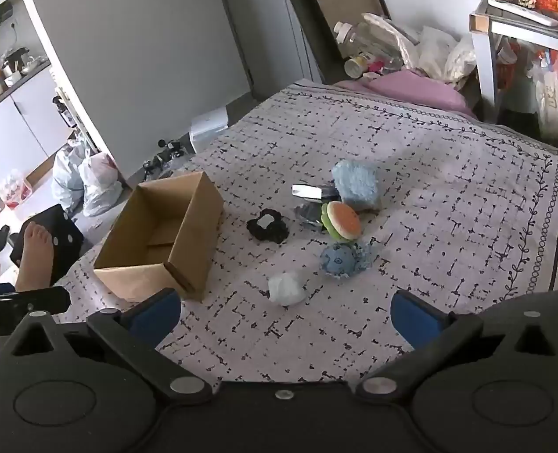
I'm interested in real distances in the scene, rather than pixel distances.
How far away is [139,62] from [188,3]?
0.41 meters

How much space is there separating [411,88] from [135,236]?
703mm

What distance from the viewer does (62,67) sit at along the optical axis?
1.08m

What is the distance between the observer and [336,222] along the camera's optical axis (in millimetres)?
435

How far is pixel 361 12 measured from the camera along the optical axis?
0.92m

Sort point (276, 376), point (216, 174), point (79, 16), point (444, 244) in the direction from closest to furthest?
point (276, 376), point (444, 244), point (216, 174), point (79, 16)

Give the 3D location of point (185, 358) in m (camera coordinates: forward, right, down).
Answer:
(0.407, -0.127, 0.180)

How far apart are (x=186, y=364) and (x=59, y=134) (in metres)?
2.57

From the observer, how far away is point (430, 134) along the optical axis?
1.885 feet

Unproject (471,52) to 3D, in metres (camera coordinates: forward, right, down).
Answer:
(0.624, 0.476, -0.425)

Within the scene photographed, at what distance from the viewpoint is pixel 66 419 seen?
1.57 inches

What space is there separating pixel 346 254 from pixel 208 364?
23.5 centimetres

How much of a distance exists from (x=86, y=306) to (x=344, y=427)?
61.8 centimetres

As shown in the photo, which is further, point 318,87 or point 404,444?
point 318,87

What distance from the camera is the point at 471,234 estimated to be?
0.42 m

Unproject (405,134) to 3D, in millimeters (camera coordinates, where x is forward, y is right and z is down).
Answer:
(599, 251, -180)

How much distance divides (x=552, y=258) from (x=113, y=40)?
168.7 centimetres

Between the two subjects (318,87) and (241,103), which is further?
(241,103)

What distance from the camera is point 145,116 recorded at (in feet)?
4.90

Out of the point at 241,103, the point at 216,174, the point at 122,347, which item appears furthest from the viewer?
the point at 241,103

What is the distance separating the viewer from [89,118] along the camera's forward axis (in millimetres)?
1288

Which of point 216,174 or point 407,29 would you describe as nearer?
point 216,174

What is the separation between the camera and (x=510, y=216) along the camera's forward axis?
415 millimetres
